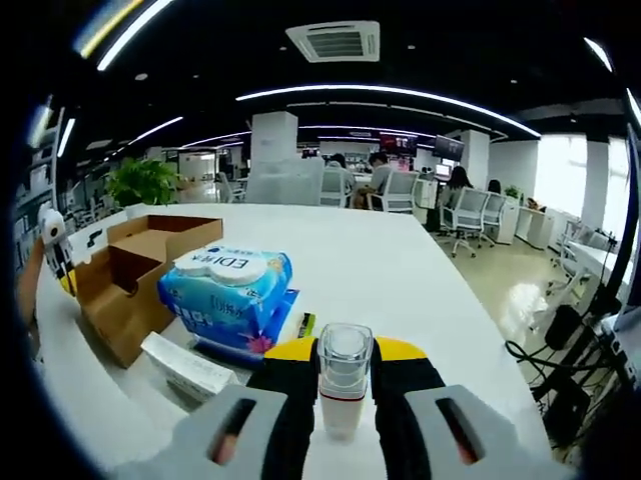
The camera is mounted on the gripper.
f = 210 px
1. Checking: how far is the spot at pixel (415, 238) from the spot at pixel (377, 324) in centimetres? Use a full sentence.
The 3D distance between the spot at pixel (415, 238) and the spot at pixel (377, 324) comes to 44 cm.
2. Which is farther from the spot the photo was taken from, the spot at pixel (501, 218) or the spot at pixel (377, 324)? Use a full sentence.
Looking at the spot at pixel (501, 218) and the spot at pixel (377, 324), the one further back is the spot at pixel (501, 218).
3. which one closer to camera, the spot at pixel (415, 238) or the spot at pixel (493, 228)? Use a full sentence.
From the camera's viewpoint, the closer of the spot at pixel (415, 238) and the spot at pixel (493, 228) is the spot at pixel (415, 238).
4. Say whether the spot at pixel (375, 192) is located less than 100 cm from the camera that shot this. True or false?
False.
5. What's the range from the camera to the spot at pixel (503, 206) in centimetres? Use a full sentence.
The spot at pixel (503, 206) appears at a camera distance of 252 cm.
